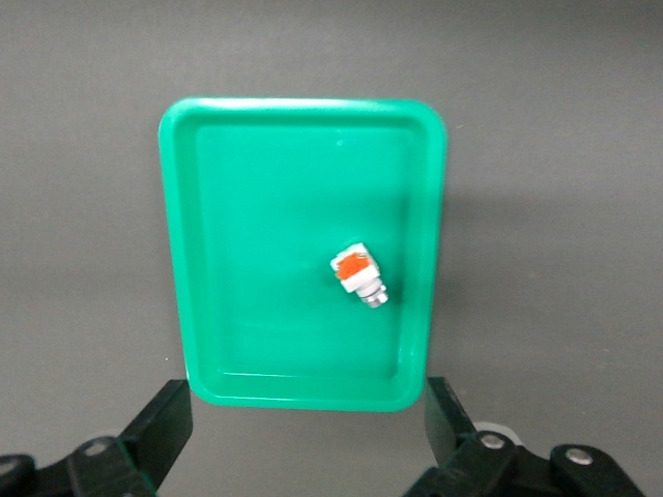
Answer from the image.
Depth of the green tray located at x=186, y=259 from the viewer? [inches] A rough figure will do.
Looks like 16 inches.
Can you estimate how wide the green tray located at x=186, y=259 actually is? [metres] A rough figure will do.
I'd estimate 0.26 metres.
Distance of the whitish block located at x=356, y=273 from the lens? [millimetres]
Its depth is about 399 millimetres.
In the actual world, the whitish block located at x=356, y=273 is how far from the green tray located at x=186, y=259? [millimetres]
172 millimetres or so.
